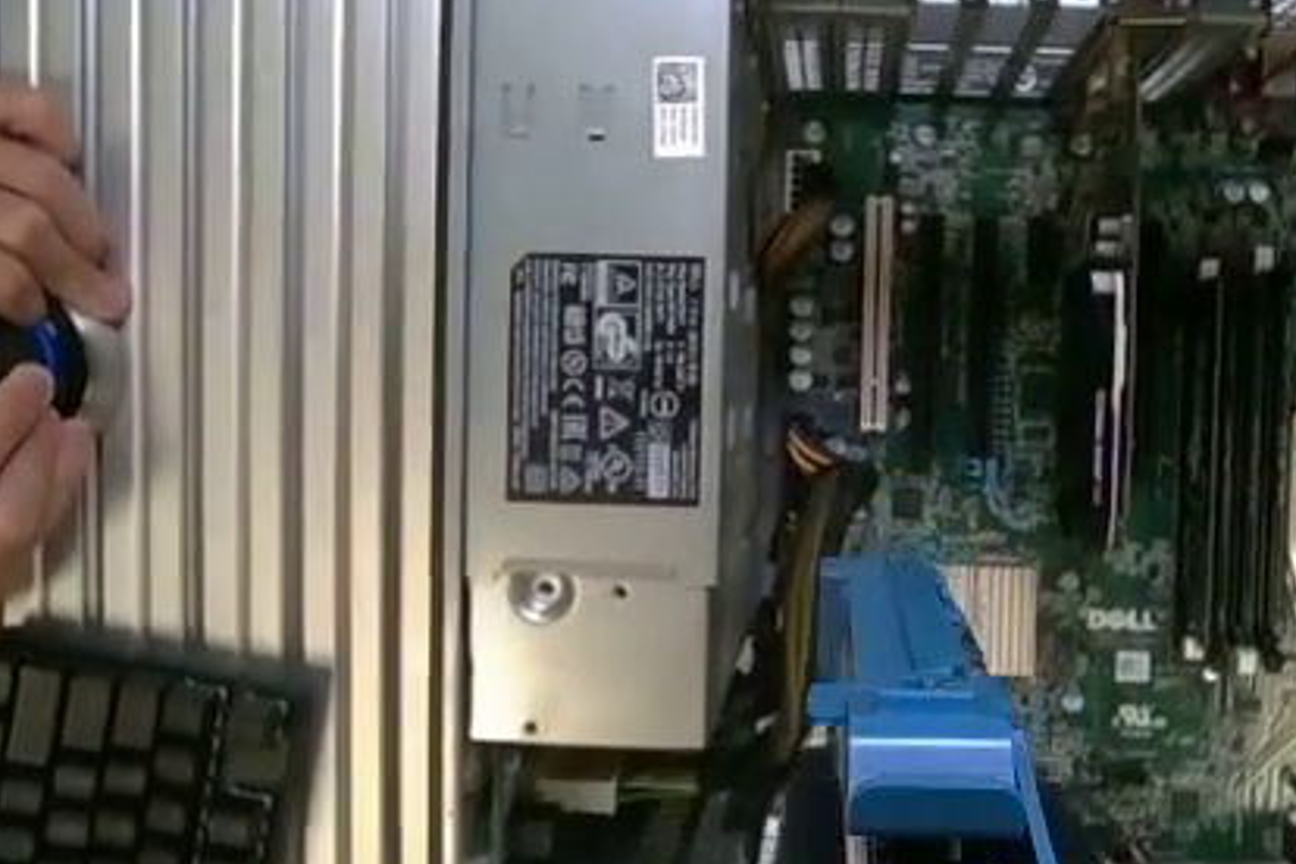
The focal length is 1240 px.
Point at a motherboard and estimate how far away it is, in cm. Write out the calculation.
Location: (1228, 380)
Endpoints: (1204, 860), (1212, 93)
Span in the image = √((1212 - 1204)² + (860 - 93)²) = 767 px
Real span ≈ 29.3 cm
Distance from the camera = focal length · real span / span in the image = 1240 · 29.3 / 767 = 47.4 cm
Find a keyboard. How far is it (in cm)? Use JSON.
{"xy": [129, 787], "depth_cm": 45.9}
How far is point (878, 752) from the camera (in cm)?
12.3
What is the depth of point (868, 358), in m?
0.455
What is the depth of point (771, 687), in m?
0.408
